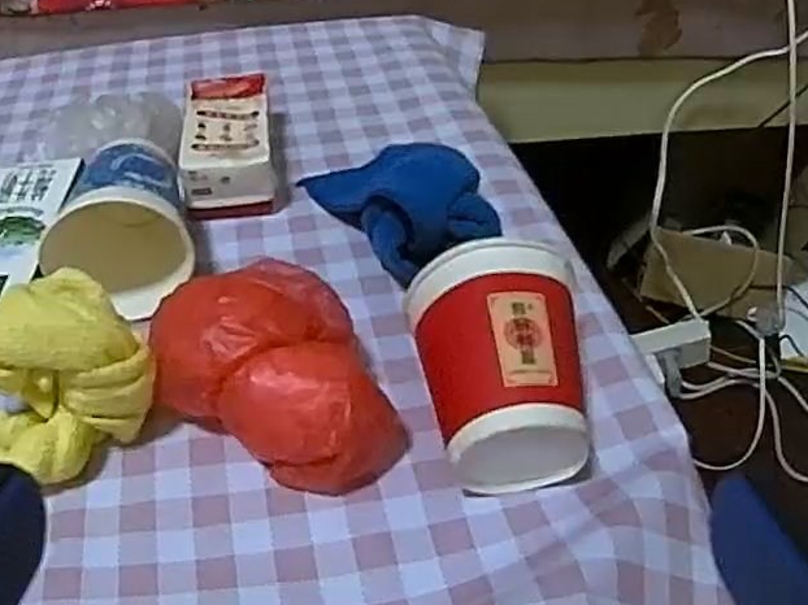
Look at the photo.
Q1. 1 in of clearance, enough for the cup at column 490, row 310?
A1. nope

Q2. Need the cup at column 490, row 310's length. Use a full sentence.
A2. In the real world, the longest dimension of the cup at column 490, row 310 is about 3.9 in.

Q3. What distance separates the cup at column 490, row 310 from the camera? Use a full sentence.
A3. The cup at column 490, row 310 lies at roughly 11.4 in from the camera.

